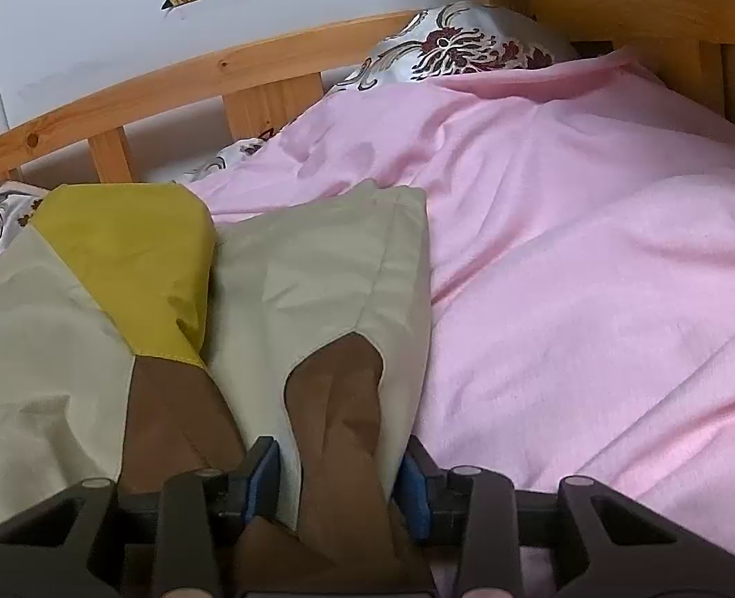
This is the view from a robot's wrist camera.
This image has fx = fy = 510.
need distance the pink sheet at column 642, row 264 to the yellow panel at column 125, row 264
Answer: 20.5 cm.
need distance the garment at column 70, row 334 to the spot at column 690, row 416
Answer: 19.8 cm.
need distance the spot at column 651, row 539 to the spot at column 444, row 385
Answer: 10.4 cm.
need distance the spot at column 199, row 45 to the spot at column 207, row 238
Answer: 50.9 cm.
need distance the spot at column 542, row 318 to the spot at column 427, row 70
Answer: 29.5 cm.
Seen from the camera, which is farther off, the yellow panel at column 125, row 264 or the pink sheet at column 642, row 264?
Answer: The yellow panel.
